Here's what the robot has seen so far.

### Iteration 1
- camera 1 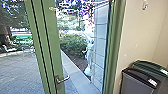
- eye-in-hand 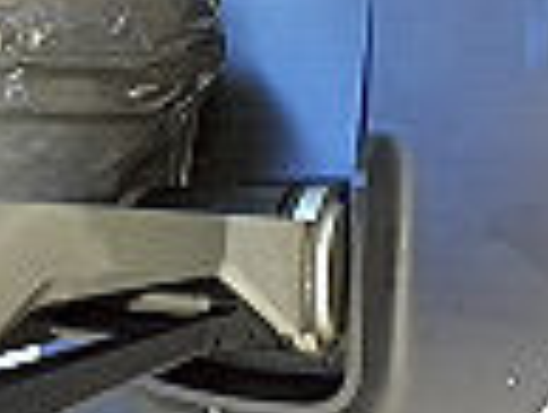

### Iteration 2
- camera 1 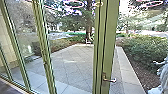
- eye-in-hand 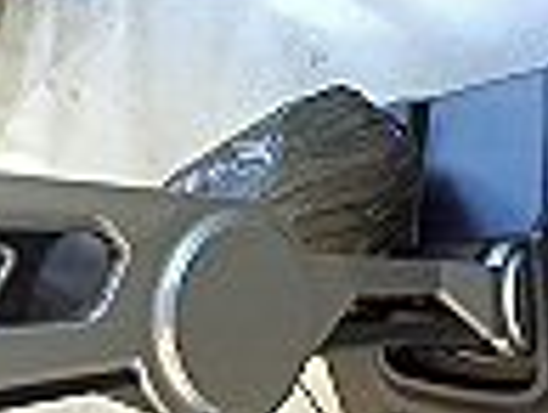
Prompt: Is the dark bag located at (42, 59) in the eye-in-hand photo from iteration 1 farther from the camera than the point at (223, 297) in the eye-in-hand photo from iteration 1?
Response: yes

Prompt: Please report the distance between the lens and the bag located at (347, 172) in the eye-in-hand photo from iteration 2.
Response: Depth: 23.2 in.


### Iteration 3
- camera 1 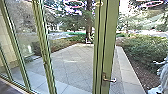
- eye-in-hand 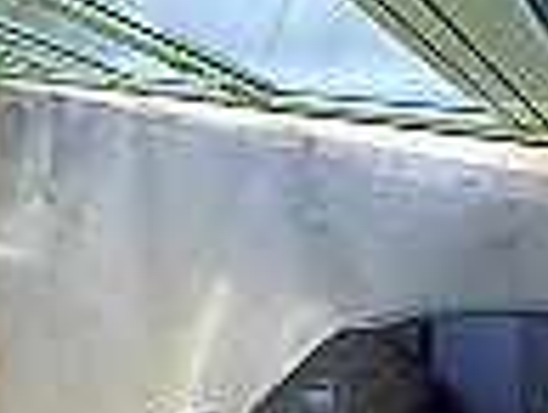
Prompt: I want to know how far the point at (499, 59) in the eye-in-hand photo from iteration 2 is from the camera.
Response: It's roughly 35.6 in from the lens.

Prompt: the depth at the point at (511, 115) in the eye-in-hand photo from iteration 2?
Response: I'd estimate 26.4 in.

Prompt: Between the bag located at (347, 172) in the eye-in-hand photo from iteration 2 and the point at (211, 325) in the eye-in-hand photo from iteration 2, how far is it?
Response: That's roughly 14.1 in.

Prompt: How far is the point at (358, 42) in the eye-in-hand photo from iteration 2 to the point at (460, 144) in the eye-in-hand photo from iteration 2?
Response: Approximately 20.4 in.

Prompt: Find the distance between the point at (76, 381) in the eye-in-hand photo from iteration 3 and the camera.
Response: Maybe 87.7 in.

